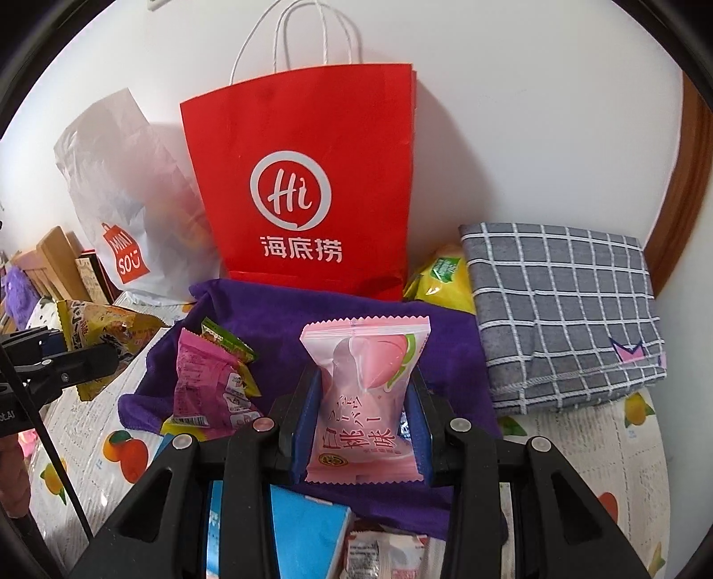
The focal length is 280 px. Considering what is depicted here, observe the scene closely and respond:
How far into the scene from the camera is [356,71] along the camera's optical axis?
0.158 meters

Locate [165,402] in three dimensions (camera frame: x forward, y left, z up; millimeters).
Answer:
(221, 207, -105)

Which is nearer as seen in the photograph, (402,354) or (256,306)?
(402,354)

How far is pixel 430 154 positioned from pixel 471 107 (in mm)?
82

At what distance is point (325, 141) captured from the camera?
20.1 cm

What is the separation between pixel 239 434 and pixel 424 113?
0.341 meters

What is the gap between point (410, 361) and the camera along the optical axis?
0.329ft

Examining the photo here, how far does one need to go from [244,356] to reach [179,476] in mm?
217

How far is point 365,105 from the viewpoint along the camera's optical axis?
17.7 cm

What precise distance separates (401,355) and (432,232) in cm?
30.2

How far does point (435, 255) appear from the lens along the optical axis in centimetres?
33.7

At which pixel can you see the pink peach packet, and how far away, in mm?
(366, 392), 101 mm

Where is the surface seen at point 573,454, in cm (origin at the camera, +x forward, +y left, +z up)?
(18.3, -21.5, -15.5)

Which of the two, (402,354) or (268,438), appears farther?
(402,354)

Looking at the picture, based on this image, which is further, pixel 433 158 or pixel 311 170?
pixel 433 158

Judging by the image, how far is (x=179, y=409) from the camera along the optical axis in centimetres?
17.9

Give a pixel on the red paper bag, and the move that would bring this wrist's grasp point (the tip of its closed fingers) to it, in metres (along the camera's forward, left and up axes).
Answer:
[303,178], offset (0.097, 0.054, 0.149)

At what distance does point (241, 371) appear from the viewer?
22.6cm

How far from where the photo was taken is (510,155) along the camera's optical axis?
0.892 feet
